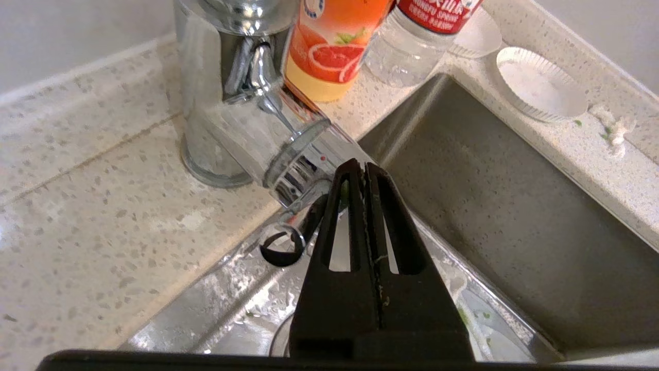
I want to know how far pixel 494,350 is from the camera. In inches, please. 17.5 in
